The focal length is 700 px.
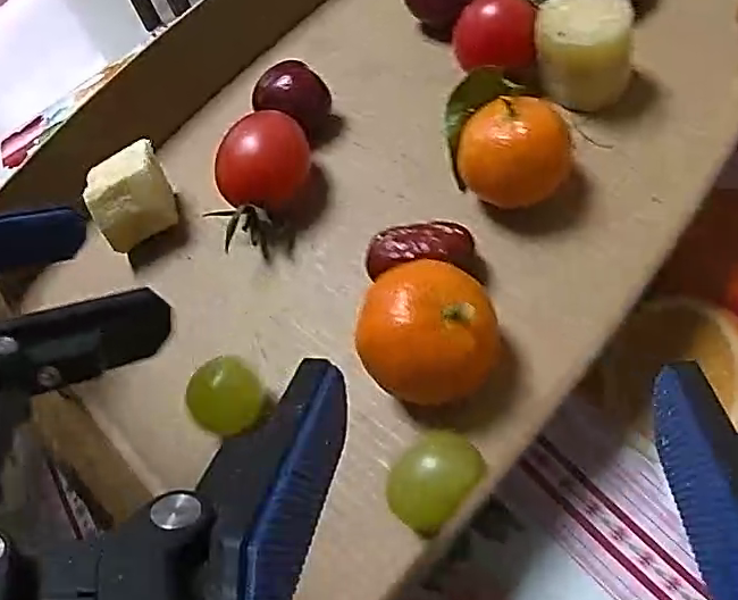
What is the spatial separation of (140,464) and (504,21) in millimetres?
183

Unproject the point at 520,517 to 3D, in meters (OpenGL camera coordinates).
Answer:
(0.036, -0.056, -0.168)

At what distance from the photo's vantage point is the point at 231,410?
18.9 centimetres

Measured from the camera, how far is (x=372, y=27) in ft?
0.903

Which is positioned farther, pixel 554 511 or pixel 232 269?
pixel 232 269

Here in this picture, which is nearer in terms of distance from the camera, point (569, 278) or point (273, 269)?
point (569, 278)

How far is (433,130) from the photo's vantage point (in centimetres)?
23.4

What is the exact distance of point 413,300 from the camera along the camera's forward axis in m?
0.168

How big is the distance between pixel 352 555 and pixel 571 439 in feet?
0.210

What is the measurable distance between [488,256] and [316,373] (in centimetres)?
10.1

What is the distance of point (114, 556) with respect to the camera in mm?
75

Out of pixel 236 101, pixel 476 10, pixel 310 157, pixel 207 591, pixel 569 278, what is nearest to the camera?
pixel 207 591

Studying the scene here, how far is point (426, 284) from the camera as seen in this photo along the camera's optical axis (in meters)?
0.170

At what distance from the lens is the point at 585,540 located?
160 millimetres

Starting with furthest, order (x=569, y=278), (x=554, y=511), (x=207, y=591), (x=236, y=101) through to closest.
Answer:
(x=236, y=101) > (x=569, y=278) > (x=554, y=511) > (x=207, y=591)

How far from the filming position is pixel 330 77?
0.266 m

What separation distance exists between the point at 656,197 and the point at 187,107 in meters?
0.190

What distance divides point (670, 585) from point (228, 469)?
11.3 centimetres

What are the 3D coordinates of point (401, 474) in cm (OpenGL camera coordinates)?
(0.7, -4.1, -16.3)

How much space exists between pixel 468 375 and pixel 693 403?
2.97 inches

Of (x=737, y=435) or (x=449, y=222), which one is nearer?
(x=737, y=435)

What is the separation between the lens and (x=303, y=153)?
0.725 feet

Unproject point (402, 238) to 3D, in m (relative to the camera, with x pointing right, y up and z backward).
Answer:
(0.009, 0.017, -0.195)
